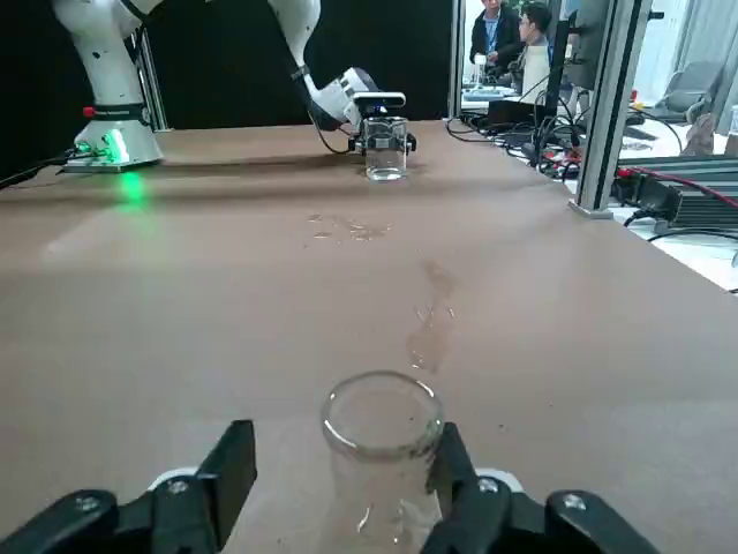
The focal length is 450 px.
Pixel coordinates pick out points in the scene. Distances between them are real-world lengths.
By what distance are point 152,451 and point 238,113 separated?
168.6cm

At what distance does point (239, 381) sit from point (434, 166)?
82.6 cm

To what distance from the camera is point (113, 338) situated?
428 mm

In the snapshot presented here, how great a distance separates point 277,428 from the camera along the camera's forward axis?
1.049 ft

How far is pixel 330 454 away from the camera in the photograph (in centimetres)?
29.9

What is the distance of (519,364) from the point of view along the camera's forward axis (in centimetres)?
37.9

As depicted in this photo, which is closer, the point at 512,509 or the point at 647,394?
the point at 512,509

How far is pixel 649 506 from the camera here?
258mm

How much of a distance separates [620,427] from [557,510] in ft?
0.864

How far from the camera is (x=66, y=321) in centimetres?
46.0

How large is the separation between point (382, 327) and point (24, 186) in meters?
1.008

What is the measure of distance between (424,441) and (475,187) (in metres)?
0.795

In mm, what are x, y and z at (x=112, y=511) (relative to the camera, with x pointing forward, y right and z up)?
(100, -58, -53)

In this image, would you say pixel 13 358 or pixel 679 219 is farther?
pixel 679 219

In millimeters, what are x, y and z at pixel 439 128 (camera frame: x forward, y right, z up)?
(1602, 249, 539)

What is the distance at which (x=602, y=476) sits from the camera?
27.6cm

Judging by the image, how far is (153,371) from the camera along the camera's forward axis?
1.255 ft

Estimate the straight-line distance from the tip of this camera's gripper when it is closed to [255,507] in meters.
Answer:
0.147

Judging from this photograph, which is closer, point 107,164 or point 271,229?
point 271,229

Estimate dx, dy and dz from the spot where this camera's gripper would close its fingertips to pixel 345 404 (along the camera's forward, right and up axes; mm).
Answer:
(14, -1, 7)

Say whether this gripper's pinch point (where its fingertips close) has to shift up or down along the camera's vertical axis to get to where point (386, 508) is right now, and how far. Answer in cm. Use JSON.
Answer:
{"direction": "down", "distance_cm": 8.0}

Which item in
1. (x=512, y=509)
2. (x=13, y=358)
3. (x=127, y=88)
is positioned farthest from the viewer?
(x=127, y=88)

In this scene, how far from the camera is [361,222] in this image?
28.23 inches

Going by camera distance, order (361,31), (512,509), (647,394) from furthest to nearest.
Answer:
(361,31), (647,394), (512,509)

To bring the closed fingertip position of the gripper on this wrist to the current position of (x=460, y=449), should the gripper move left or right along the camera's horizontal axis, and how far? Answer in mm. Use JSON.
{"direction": "right", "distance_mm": 33}

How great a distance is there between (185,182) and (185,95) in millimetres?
936

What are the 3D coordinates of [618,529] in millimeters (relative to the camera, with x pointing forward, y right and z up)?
(87, 49, -49)
